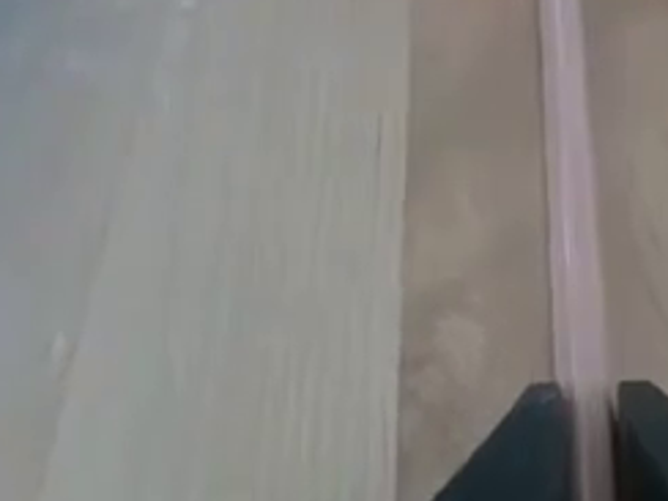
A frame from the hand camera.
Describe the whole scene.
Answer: A blurry close-up shows a pale, streaky surface on the left and a brownish area on the right. A long, thin pale pink object runs from the top of the view down to two dark gripper fingers at the bottom right.
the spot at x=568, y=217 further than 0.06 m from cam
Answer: Yes
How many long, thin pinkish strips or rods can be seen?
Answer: There is one long, thin pinkish strip or rod.
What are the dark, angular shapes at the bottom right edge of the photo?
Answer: They are the fingers of the gripper.
